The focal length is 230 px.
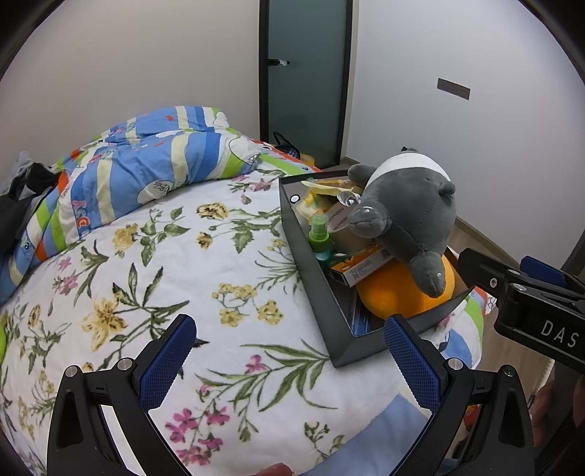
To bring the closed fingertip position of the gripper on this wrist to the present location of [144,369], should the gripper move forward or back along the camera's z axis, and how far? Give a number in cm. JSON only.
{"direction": "back", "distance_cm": 7.0}

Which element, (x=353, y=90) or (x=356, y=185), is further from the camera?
(x=353, y=90)

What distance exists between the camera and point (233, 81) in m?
1.02

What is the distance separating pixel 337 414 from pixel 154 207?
635mm

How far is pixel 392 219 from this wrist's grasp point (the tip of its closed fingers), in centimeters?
12.9

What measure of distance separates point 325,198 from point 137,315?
1.255 ft

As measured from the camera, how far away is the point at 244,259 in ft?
1.34

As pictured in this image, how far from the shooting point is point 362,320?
283 millimetres

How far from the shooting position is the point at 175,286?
0.36 meters

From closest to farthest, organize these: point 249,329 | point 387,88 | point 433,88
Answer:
1. point 249,329
2. point 433,88
3. point 387,88

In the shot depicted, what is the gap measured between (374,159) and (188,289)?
191.1cm

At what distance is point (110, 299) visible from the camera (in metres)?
0.33

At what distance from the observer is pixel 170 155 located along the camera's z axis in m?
0.51

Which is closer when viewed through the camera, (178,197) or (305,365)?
(305,365)

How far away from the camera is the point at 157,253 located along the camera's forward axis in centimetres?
41.9

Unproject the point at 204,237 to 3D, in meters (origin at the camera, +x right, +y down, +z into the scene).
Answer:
(-0.183, -0.026, 0.454)

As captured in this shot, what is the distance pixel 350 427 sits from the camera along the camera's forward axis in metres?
0.21

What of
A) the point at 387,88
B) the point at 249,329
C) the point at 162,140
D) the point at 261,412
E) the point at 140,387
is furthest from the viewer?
the point at 387,88

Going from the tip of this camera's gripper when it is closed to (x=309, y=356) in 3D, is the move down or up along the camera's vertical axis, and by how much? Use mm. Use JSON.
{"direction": "down", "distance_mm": 109}

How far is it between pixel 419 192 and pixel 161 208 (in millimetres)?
599

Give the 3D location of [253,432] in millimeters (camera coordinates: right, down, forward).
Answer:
(-45, 219, 203)

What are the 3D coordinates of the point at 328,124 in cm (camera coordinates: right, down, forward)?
(31.1, -104.9, 166.9)

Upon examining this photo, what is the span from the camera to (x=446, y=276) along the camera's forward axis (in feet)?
0.80

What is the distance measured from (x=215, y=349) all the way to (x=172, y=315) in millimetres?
98

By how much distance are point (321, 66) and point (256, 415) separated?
1899 mm

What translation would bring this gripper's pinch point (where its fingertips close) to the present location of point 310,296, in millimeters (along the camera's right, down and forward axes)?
(29, 36, 208)

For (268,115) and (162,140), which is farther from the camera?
(268,115)
